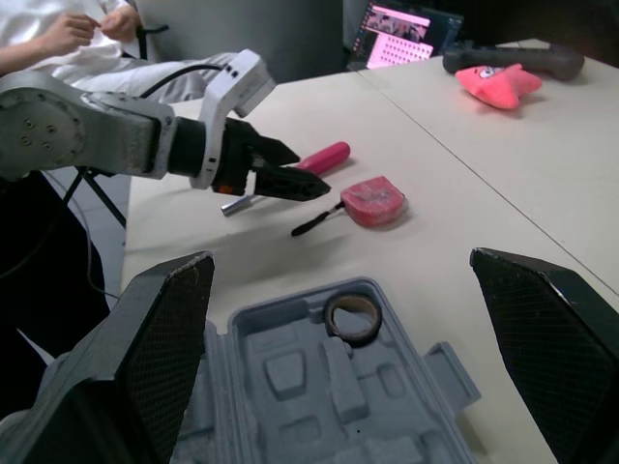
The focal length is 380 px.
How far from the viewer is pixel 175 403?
0.07m

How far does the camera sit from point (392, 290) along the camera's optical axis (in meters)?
0.32

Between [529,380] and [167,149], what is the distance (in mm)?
284

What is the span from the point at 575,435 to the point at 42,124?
0.30 meters

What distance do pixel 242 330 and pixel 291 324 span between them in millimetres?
37

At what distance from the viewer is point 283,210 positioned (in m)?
0.41

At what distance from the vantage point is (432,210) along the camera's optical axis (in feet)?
1.28

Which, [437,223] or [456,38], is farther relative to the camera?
[456,38]

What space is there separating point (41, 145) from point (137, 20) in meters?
1.13

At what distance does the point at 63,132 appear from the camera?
0.26 m

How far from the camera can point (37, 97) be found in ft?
0.78

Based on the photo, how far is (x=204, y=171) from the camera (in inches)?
12.29

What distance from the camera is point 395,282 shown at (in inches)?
12.63

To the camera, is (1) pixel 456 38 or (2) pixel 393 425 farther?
(1) pixel 456 38

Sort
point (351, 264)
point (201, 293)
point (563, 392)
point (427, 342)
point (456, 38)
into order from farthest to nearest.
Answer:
1. point (456, 38)
2. point (351, 264)
3. point (427, 342)
4. point (201, 293)
5. point (563, 392)

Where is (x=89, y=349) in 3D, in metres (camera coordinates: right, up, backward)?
(-0.035, -0.019, -0.060)

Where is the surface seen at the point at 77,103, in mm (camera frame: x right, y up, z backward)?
(-154, 85, -253)

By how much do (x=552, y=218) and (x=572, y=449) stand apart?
0.36m

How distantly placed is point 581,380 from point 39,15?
1.51 m

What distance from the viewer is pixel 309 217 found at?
0.40 m

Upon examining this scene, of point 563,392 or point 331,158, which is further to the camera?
point 331,158

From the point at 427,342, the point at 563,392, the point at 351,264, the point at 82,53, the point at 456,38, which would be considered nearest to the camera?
the point at 563,392

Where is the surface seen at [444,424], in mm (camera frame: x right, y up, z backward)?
(79, -113, -220)
